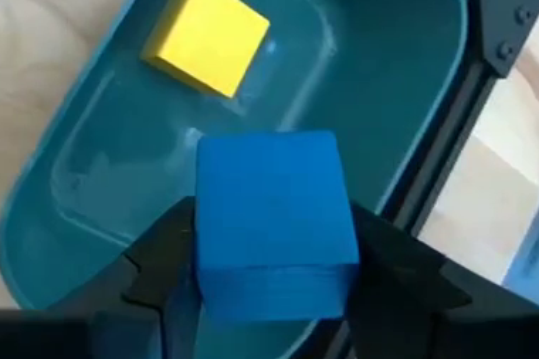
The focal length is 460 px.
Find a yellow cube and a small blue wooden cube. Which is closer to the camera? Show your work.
Yellow cube: at (212, 29), depth: about 15.0 cm
Small blue wooden cube: at (277, 247), depth: about 8.2 cm
Comparison: 8.2 < 15.0
Answer: small blue wooden cube
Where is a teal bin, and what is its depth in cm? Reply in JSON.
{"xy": [356, 60], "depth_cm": 19.2}
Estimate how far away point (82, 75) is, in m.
0.129
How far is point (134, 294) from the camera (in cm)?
6.3
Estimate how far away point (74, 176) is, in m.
0.169
